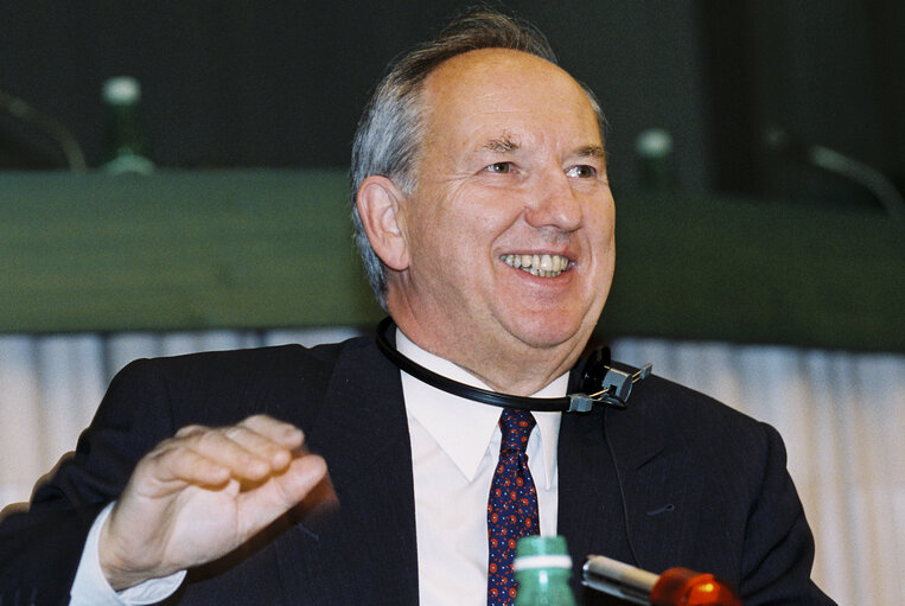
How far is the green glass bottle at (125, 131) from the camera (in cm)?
334.8
